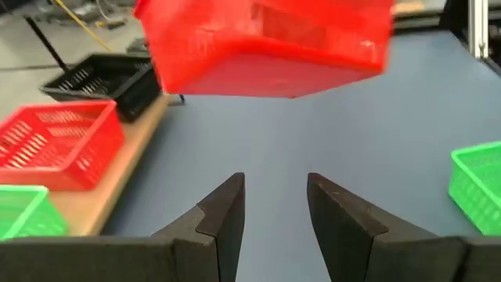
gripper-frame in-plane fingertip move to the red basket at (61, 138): Left 0.291 metres, down 0.063 metres
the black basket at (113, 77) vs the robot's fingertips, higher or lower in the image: Higher
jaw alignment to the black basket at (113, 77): Left 0.254 metres, up 0.014 metres
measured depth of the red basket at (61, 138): 0.367 metres
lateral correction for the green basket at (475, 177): Right
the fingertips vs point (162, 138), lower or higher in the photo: Lower
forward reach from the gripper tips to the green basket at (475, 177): 0.108 metres
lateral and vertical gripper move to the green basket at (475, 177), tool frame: Right 0.192 metres, down 0.052 metres
